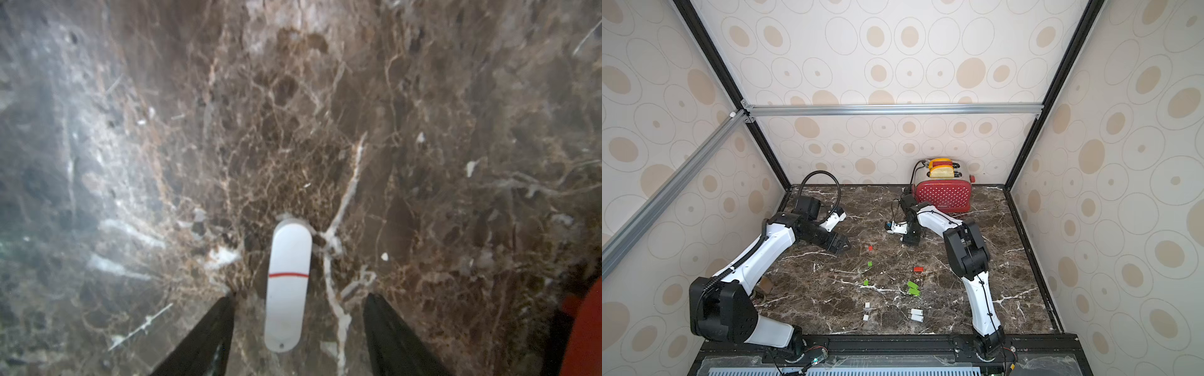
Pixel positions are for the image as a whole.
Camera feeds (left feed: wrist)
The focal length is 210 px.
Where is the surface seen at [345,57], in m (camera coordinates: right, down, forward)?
(0.017, -0.047, 0.081)

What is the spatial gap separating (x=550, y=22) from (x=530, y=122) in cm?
3.9

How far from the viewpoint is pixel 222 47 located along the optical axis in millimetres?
74

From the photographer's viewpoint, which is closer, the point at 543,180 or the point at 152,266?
the point at 152,266

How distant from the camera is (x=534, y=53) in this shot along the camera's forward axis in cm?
9.3

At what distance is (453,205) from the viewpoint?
0.10 metres

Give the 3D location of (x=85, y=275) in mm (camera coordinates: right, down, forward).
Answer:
(-87, 33, 85)

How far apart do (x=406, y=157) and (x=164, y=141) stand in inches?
3.91

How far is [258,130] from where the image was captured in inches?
3.25

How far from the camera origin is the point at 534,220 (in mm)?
114

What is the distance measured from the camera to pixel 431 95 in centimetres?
9.0

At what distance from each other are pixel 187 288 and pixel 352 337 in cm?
8.7

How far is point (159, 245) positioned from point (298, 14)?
99mm

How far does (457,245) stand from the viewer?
110 millimetres

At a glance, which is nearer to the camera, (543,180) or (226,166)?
(226,166)

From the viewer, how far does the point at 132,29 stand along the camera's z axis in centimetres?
7.0

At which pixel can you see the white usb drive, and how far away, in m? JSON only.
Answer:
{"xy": [286, 286], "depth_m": 0.090}

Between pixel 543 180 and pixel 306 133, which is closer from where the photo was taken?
pixel 306 133
